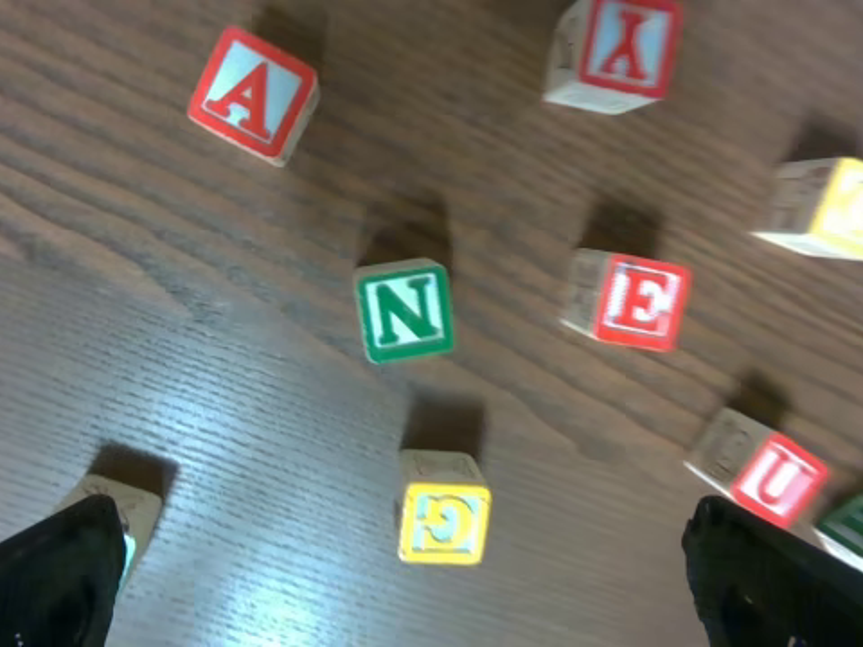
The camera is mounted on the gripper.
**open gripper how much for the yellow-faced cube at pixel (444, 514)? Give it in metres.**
Somewhere near 0.031 metres.

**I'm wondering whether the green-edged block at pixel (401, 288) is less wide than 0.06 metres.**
Yes

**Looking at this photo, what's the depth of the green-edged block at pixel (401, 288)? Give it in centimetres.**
The green-edged block at pixel (401, 288) sits about 18.9 centimetres away.

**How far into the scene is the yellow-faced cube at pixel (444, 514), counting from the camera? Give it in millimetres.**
207 millimetres from the camera.

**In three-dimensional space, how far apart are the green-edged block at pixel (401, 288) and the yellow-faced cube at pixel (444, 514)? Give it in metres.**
0.083 metres or so.

